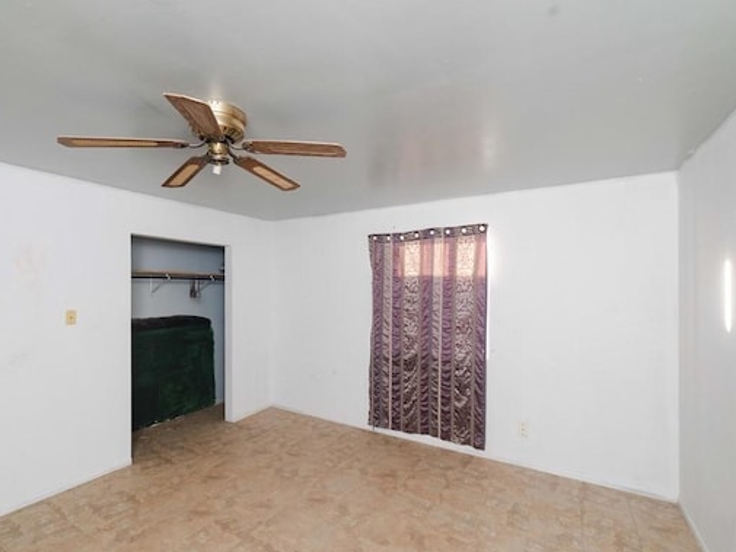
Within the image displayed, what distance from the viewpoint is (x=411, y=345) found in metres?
3.55

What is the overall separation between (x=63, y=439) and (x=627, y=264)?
4.20 m

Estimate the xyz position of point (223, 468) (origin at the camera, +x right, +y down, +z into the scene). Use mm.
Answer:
(-1154, 1521, 2966)

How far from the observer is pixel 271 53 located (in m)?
1.16

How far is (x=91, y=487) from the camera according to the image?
2.64 metres

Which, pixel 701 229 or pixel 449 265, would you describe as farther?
pixel 449 265

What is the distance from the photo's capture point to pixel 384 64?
1245mm

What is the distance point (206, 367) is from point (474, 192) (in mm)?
3633

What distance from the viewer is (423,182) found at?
2.80m

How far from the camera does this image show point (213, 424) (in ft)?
12.8

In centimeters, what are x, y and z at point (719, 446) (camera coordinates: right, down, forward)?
(168, 81, 194)

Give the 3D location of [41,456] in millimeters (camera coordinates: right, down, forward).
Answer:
(-2236, 1232, 2478)

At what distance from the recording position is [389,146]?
203 centimetres

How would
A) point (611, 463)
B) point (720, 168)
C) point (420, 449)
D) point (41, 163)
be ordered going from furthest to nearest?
point (420, 449)
point (611, 463)
point (41, 163)
point (720, 168)

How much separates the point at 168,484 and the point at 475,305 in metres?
2.74

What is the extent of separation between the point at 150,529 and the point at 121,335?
1.44 m

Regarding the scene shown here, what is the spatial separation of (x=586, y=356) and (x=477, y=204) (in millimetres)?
1433

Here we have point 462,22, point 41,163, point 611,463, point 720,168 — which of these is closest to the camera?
point 462,22

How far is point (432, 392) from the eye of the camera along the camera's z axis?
11.3 ft

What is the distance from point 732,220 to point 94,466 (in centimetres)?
418

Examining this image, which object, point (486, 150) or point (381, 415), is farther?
point (381, 415)

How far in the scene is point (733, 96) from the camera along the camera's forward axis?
1.56 m
